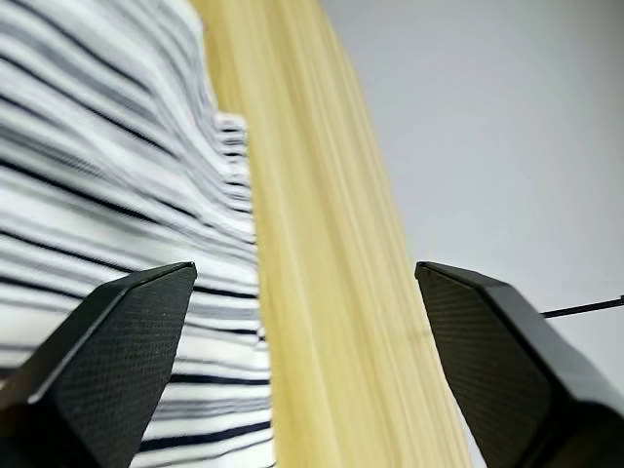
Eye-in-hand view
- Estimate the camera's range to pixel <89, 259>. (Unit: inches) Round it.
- ~5 in
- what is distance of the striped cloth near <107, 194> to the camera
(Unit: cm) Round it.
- ~13 cm
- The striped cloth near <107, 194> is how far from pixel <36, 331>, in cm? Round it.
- ~6 cm
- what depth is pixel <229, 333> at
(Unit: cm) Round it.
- ~17 cm
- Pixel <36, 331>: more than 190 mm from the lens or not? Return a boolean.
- false
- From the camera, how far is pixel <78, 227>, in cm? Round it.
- ~12 cm
